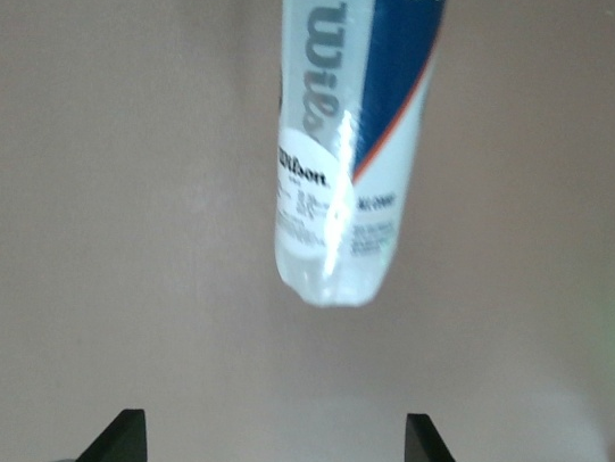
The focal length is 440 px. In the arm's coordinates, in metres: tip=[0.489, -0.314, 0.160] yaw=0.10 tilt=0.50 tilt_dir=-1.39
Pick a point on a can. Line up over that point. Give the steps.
Can: at (350, 153)
Spot straight below the gripper: (275, 260)
Offset right in the picture ≈ 0.039 m
Offset up in the picture ≈ 0.075 m
Picture right, in the arm's axes = (cos(yaw), sin(yaw)) = (cos(0.10), sin(0.10)) = (0.995, 0.100)
Picture up, in the arm's axes = (-sin(yaw), cos(yaw)) = (-0.100, 0.995)
Move = offset right × picture right + offset up × picture up = 0.039 × (0.995, 0.100) + 0.075 × (-0.100, 0.995) = (0.031, 0.079) m
Goal = tip + move = (0.489, -0.314) + (0.031, 0.079) = (0.520, -0.235) m
Distance to move = √(0.031² + 0.079²) = 0.085 m
Already lined up (within 0.02 m)? 0.085 ≥ 0.02, so no
